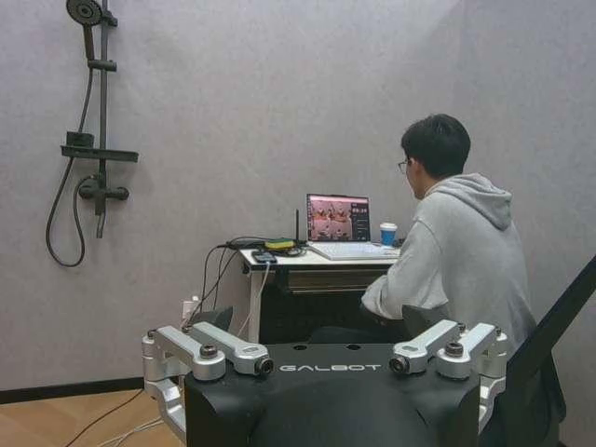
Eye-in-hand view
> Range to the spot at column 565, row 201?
151.5 cm.
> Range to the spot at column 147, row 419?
157.3 cm.
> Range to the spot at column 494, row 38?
186.7 cm.
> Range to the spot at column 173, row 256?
175.8 cm.
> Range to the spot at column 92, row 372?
170.8 cm.
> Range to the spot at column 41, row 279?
159.2 cm.
